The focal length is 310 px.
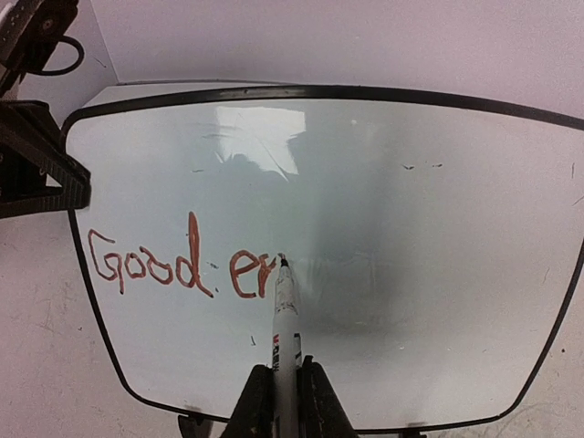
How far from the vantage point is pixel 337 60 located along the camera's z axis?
0.538m

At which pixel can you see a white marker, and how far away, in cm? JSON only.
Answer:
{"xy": [286, 315], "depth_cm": 11.3}

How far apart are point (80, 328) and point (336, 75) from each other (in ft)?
1.920

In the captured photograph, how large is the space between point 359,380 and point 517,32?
560 mm

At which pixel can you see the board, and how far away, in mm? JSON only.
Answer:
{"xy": [411, 274], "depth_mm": 139}

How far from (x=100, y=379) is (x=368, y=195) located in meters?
0.281

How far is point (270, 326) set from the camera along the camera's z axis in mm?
158

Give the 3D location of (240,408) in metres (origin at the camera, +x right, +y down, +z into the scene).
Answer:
(-0.011, 0.047, 0.068)

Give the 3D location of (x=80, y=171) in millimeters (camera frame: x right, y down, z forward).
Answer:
(-109, -27, 143)

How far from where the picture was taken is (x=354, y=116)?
0.395ft

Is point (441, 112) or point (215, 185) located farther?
point (215, 185)

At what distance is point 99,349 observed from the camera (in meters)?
0.254

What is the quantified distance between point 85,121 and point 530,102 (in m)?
0.655

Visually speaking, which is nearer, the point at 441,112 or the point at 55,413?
the point at 441,112

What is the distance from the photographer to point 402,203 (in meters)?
0.129

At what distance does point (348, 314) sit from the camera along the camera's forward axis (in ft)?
0.491

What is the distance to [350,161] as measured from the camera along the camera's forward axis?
127 mm

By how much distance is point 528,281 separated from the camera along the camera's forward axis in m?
0.132

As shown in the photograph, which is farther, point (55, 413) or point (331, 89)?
point (55, 413)
